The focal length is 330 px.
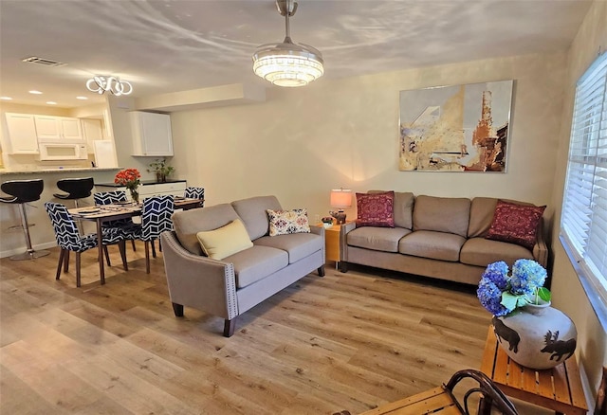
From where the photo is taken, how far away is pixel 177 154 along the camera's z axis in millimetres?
6379

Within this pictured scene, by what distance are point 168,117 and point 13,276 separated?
354 cm

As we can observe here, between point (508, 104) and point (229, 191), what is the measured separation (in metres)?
4.30

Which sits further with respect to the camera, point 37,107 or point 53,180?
point 37,107

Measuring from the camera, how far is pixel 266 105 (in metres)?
5.17

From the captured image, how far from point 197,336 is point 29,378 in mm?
1051

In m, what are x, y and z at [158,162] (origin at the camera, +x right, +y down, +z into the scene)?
(-2.85, -0.89, 6.48)

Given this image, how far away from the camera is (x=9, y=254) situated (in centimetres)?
476

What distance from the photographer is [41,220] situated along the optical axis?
16.5 ft

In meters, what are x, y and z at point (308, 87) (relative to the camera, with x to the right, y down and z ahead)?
(0.08, -1.73, 4.75)

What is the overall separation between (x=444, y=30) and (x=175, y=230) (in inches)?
110

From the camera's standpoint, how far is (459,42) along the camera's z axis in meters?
2.95

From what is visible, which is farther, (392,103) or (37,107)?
(37,107)

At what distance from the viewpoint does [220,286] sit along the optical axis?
2523 millimetres

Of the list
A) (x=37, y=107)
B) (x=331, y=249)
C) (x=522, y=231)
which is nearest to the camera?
(x=522, y=231)

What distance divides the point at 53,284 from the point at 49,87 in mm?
2903

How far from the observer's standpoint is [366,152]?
4.43 meters

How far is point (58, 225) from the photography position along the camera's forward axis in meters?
3.59

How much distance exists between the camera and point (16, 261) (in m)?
4.51

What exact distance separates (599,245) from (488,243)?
5.31 feet

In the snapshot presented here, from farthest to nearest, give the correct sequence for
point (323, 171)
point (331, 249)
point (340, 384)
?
point (323, 171) > point (331, 249) > point (340, 384)

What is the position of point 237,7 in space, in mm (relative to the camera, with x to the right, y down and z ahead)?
(-445, -1354, 2223)

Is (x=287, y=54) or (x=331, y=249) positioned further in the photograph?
(x=331, y=249)
